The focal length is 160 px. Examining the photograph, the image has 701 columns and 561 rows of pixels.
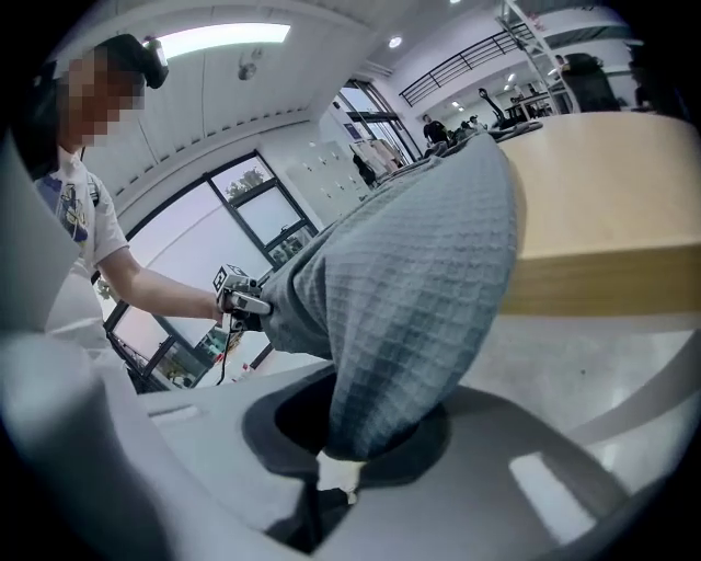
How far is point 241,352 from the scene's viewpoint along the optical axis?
1783 millimetres

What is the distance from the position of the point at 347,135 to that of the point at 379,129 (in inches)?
84.65

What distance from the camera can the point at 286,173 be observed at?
218.1 centimetres

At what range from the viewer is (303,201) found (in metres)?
2.434

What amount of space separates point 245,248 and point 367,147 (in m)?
2.927

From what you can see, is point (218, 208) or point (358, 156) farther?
point (358, 156)

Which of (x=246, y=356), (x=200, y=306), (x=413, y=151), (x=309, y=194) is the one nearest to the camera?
(x=200, y=306)

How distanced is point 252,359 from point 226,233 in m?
1.788

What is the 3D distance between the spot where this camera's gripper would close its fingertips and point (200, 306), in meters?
0.443

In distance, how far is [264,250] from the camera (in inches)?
89.14

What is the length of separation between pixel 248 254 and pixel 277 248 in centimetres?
46.3

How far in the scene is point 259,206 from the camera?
7.378ft

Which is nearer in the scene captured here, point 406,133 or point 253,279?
point 253,279

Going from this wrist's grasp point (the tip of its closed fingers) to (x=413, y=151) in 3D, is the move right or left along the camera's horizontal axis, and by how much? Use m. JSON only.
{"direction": "right", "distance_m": 2.226}

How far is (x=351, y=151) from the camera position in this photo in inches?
112.46

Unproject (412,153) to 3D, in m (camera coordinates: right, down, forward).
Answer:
(2.126, -4.572, 4.851)

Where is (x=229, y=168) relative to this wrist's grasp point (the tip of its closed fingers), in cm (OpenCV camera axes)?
(-193.5, -184.4, 182.8)

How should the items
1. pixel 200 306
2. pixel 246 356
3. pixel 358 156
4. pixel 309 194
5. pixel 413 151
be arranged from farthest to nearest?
pixel 413 151, pixel 358 156, pixel 309 194, pixel 246 356, pixel 200 306

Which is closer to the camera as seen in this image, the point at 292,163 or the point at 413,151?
the point at 292,163

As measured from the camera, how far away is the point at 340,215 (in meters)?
2.228

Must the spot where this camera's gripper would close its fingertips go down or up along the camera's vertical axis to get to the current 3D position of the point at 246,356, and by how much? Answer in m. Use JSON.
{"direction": "down", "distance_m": 0.926}

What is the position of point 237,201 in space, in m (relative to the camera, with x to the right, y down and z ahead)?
(-1.721, -1.203, 2.022)

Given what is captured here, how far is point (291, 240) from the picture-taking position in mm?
2580

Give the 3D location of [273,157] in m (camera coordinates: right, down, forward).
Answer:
(-1.253, -1.965, 2.092)

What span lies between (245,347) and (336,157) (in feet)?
10.038

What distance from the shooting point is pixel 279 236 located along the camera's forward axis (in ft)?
7.977

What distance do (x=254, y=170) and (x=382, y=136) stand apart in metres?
4.185
